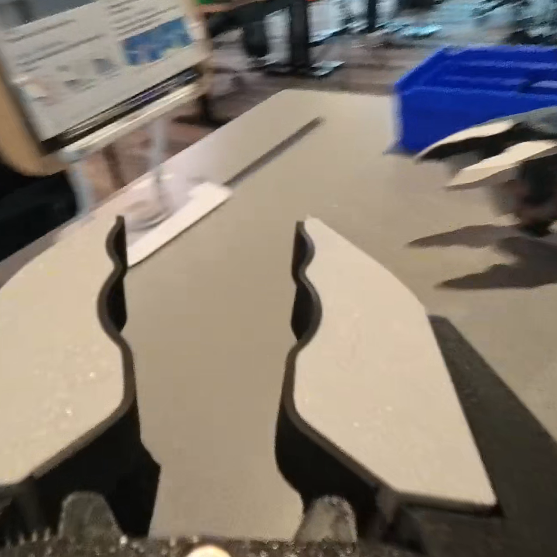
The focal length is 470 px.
| camera range to point 297,306 | 10.6 centimetres |
| camera range to point 54,109 | 46.4 centimetres |
| the grey table seen at 259,332 z distance from camera | 47.8 centimetres |
| distance camera to point 507,113 | 65.0 centimetres |
